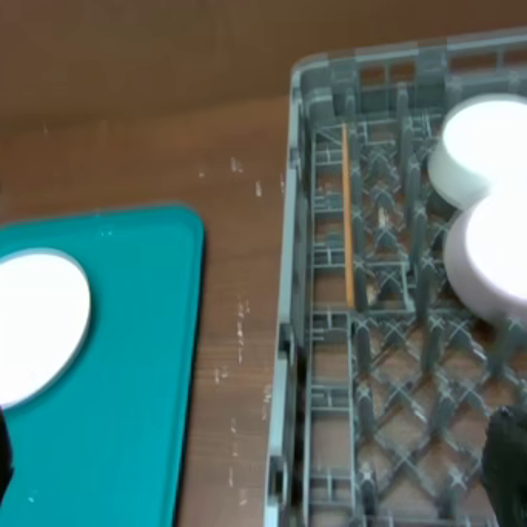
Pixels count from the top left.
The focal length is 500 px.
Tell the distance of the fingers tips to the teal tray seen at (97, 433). 41.5 cm
